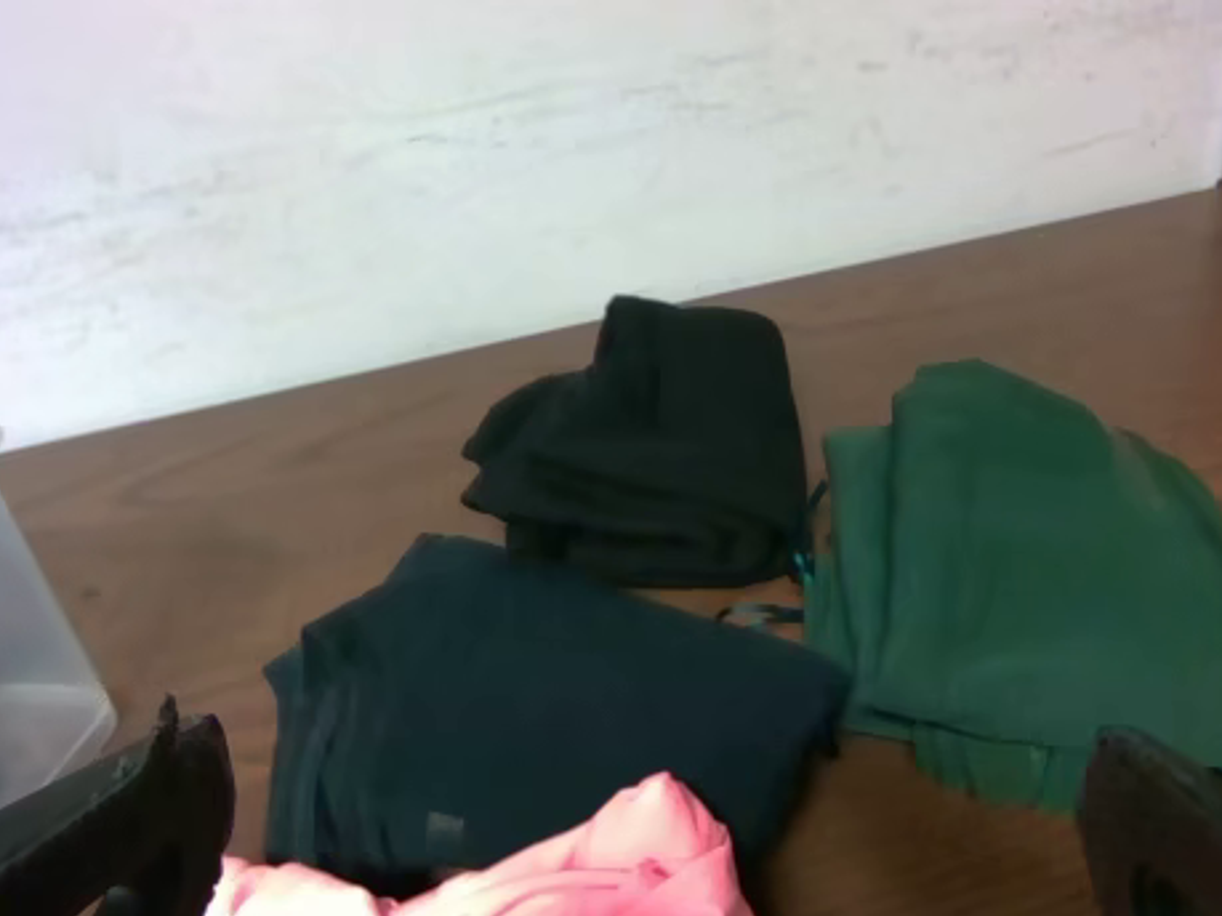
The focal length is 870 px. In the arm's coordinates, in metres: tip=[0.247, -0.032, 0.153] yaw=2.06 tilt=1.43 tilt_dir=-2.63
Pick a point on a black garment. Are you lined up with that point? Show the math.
Black garment: at (640, 451)
Going straight down, the gripper lands: below the image
Gap right in the image ≈ -0.026 m
Gap up in the image ≈ 0.245 m
Image right, in the arm's axes = (cos(yaw), sin(yaw)) = (cos(2.06), sin(2.06)) = (-0.470, 0.883)
Image up, in the arm's axes = (-sin(yaw), cos(yaw)) = (-0.883, -0.470)
Move = gap right * image right + gap up * image up = -0.026 * (-0.470, 0.883) + 0.245 * (-0.883, -0.470) = (-0.204, -0.138) m
Goal = tip + move = (0.247, -0.032) + (-0.204, -0.138) = (0.043, -0.170) m
Length of the move = sqrt((-0.204)^2 + (-0.138)^2) = 0.246 m
Lined up (within 0.02 m)? 0.246 >= 0.02, so no
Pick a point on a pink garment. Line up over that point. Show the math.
Pink garment: at (616, 890)
Going straight down, the gripper lands: below the image
Gap right in the image ≈ -0.031 m
Gap up in the image ≈ 0.059 m
Image right, in the arm's axes = (cos(yaw), sin(yaw)) = (cos(2.06), sin(2.06)) = (-0.470, 0.883)
Image up, in the arm's axes = (-sin(yaw), cos(yaw)) = (-0.883, -0.470)
Move = gap right * image right + gap up * image up = -0.031 * (-0.470, 0.883) + 0.059 * (-0.883, -0.470) = (-0.038, -0.055) m
Goal = tip + move = (0.247, -0.032) + (-0.038, -0.055) = (0.209, -0.087) m
Length of the move = sqrt((-0.038)^2 + (-0.055)^2) = 0.067 m
Lined up before moving (within 0.02 m)? 0.067 >= 0.02, so no
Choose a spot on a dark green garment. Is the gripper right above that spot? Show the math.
Dark green garment: at (1028, 608)
Going straight down, the gripper lands: below the image
Gap right in the image ≈ 0.093 m
Gap up in the image ≈ 0.139 m
Image right, in the arm's axes = (cos(yaw), sin(yaw)) = (cos(2.06), sin(2.06)) = (-0.470, 0.883)
Image up, in the arm's axes = (-sin(yaw), cos(yaw)) = (-0.883, -0.470)
Move = gap right * image right + gap up * image up = 0.093 * (-0.470, 0.883) + 0.139 * (-0.883, -0.470) = (-0.166, 0.017) m
Goal = tip + move = (0.247, -0.032) + (-0.166, 0.017) = (0.081, -0.015) m
Length of the move = sqrt((-0.166)^2 + 0.017^2) = 0.167 m
Lined up (within 0.02 m)? 0.167 >= 0.02, so no
